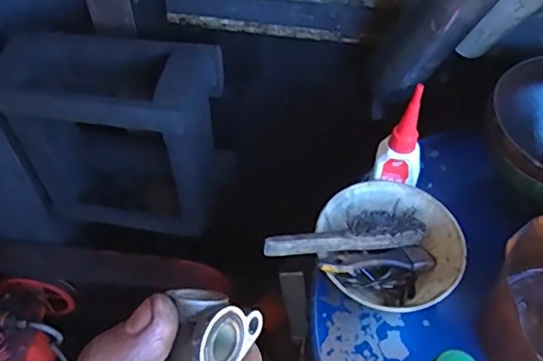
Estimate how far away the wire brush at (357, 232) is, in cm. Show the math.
Edge pixels: (264, 240), (425, 226)
Real size across the line of sight ≈ 16.8 cm
Apparent size = √((425 - 264)² + (240 - 226)²) = 162 px
Focal length ≈ 540 px
Depth = focal length × real size / apparent size = 540 × 16.8 / 162 = 56.0 cm
